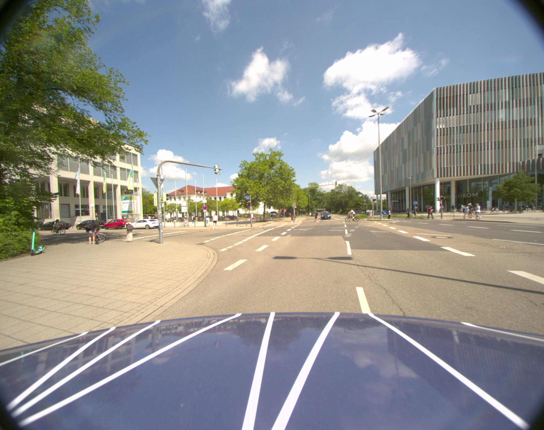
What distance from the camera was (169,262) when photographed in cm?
723

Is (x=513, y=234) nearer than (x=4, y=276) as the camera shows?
No

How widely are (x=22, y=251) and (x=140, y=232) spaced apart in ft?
47.5

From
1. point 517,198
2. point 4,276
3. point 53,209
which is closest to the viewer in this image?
point 4,276

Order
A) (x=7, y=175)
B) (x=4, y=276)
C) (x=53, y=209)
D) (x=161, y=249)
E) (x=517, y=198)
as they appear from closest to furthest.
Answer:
(x=4, y=276), (x=161, y=249), (x=7, y=175), (x=517, y=198), (x=53, y=209)

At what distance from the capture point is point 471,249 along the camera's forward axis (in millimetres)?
7092

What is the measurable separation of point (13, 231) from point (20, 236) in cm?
44

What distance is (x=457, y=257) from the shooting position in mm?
6175

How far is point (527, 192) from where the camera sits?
2731 cm

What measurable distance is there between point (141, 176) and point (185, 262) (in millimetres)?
52976

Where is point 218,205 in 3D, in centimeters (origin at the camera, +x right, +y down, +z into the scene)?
(-1453, -310, 5114)

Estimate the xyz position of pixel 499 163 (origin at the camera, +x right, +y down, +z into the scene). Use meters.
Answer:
(47.75, -11.26, 40.35)

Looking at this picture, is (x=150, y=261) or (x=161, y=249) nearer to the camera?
(x=150, y=261)

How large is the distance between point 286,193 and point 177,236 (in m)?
23.4

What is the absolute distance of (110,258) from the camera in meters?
7.94

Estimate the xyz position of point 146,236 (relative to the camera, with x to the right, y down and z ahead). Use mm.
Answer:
(-11605, 1738, 17520)

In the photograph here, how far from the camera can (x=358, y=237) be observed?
11.5m

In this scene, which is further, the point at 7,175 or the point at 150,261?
the point at 7,175

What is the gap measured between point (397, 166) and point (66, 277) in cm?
7616

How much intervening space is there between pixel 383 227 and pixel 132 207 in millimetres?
36191

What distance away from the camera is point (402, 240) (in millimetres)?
9624

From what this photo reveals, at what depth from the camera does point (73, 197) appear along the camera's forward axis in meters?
39.5

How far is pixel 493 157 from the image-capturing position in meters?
40.8
